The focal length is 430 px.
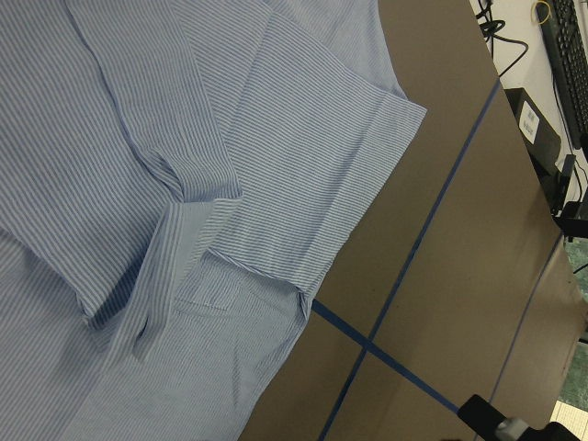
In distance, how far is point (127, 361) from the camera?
0.277 meters

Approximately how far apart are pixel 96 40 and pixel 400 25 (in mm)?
302

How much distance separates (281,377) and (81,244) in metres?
0.220

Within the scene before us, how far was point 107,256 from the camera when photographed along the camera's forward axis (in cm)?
25.1

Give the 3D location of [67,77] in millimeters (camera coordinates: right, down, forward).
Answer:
(-124, -79, 232)

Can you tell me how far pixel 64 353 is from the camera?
0.255m

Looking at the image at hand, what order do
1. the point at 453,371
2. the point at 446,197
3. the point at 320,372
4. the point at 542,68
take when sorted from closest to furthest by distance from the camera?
the point at 320,372, the point at 446,197, the point at 453,371, the point at 542,68

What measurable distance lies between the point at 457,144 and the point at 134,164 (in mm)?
412

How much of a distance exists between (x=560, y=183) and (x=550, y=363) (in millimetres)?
394

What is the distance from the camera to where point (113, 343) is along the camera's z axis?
0.254 meters

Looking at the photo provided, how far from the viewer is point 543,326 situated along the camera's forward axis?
85.6 cm

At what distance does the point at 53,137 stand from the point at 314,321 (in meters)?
0.269

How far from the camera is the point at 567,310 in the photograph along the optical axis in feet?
3.121

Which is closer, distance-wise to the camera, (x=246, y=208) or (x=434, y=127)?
(x=246, y=208)

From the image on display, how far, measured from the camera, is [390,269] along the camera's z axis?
0.475m

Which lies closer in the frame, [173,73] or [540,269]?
[173,73]

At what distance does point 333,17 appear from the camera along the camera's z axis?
1.194 feet

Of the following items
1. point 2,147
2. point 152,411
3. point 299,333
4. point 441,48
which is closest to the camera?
point 2,147

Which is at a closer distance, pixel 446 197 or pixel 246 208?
pixel 246 208

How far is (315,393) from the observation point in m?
0.421

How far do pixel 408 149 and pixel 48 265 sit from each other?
14.25 inches

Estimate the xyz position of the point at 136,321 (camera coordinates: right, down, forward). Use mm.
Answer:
(-92, 57, 248)

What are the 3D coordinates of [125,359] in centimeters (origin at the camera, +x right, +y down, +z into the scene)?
(-10.9, 8.8, 27.5)
